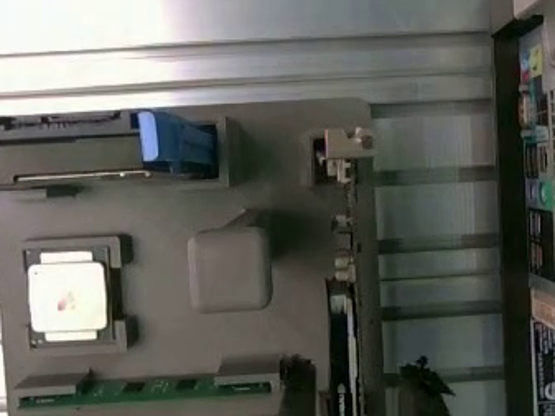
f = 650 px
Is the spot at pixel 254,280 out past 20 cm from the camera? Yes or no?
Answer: Yes
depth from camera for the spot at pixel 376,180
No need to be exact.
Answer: Approx. 38 cm
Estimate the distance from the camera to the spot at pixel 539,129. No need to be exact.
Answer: Approx. 33 cm
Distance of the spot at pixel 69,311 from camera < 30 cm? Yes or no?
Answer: No
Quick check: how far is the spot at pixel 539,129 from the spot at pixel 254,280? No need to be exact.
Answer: Approx. 19 cm
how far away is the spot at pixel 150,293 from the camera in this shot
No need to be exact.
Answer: Approx. 38 cm
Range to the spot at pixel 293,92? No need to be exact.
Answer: Approx. 38 cm
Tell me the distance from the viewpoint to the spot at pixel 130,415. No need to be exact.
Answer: Approx. 38 cm
